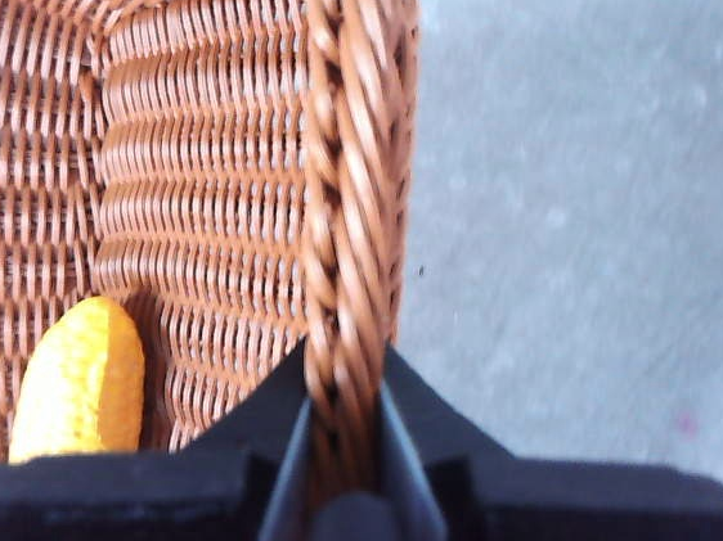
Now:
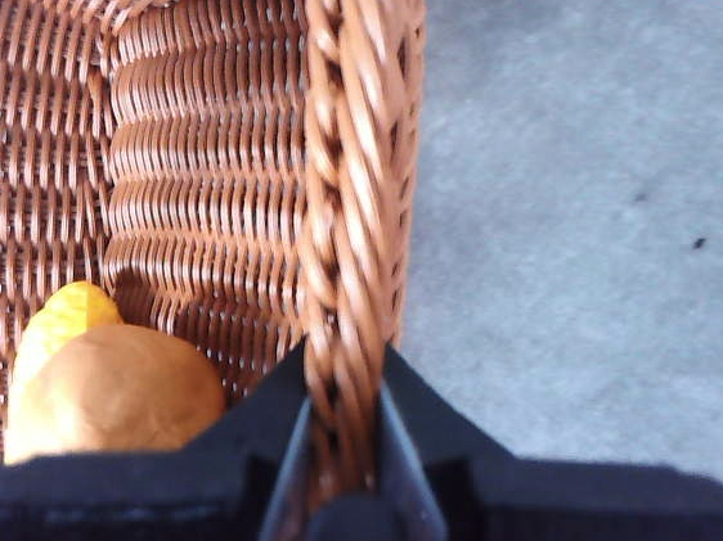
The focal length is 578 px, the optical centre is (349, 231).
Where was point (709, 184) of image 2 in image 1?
[420, 238]
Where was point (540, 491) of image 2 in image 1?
on the gripper
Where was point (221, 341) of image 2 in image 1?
moved
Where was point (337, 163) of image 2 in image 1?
moved
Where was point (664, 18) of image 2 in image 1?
hidden
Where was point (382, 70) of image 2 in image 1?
moved
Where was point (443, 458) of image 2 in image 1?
on the gripper
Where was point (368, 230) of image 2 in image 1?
moved
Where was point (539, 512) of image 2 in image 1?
on the gripper
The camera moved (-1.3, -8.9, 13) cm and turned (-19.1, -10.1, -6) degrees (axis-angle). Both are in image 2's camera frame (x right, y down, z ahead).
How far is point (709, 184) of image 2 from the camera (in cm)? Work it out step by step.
Same point in image 1: (420, 238)
Lens distortion: small
With the camera's turn undone = (420, 238) rotated by (19.1, 10.1, 6) degrees = (544, 49)
Shift in x = 544 - 709 = -165 px
Pixels from centre = 544 - 349 = 195 px
Depth = (focal length · move right - pixels from centre · move ahead) / shift = (578 · (-1.3) - 195 · 13) / (-165) = (-751.4 - 2535) / (-165) = -3286.4 / (-165) = 19.9 cm
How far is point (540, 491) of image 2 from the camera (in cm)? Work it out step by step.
Same point in image 1: it moves with the camera, so can't triangulate
Depth by eye ≈ 5.5 cm
